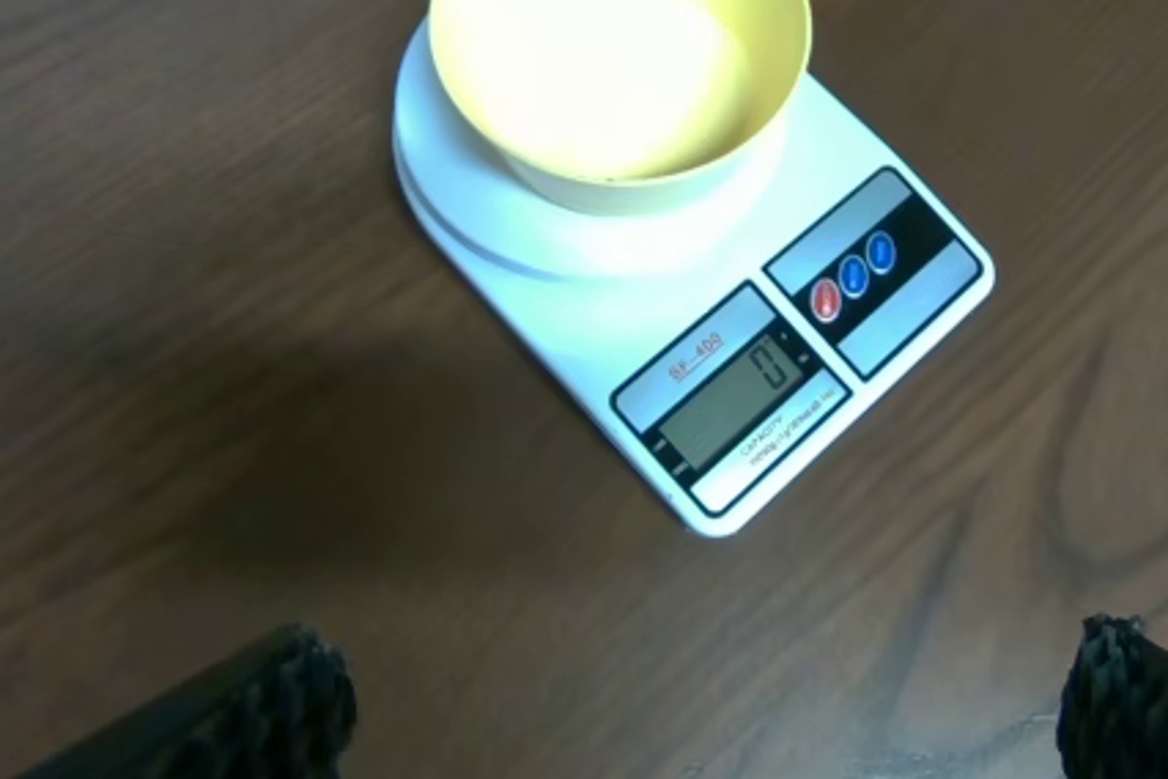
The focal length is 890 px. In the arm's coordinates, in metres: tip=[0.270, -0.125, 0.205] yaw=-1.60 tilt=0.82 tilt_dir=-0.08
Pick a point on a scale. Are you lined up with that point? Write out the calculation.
Scale: pixel (908, 187)
Going straight down, the gripper lands at: (674, 697)
Error right in the picture: about 0.084 m
Error up in the picture: about 0.185 m
Picture right, in the arm's axes = (cos(yaw), sin(yaw)) = (cos(-1.60), sin(-1.60)) = (-0.029, -1.000)
Picture up, in the arm's axes = (-sin(yaw), cos(yaw)) = (1.000, -0.029)
Move = error right * picture right + error up * picture up = 0.084 * (-0.029, -1.000) + 0.185 * (1.000, -0.029) = (0.183, -0.089) m
Goal = tip + move = (0.270, -0.125) + (0.183, -0.089) = (0.453, -0.214) m
Distance to move = sqrt(0.183^2 + (-0.089)^2) = 0.203 m
Lined up (within 0.02 m)? 0.203 >= 0.02, so no
